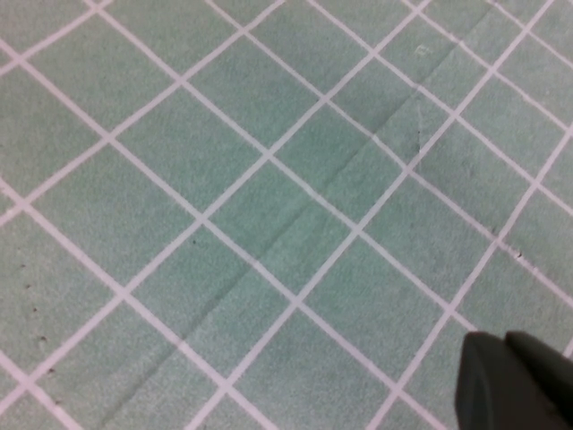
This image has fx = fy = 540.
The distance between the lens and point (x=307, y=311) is 20.5 centimetres.
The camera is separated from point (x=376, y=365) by 20.3 centimetres.
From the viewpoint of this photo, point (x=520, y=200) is 24.8 centimetres away.
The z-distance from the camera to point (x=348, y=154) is 23.5 centimetres.
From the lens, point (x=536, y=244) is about 24.0 centimetres away.
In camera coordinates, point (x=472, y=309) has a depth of 22.1 centimetres.
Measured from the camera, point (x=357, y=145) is 23.8 centimetres away.
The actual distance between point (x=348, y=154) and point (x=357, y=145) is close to 0.7 centimetres.
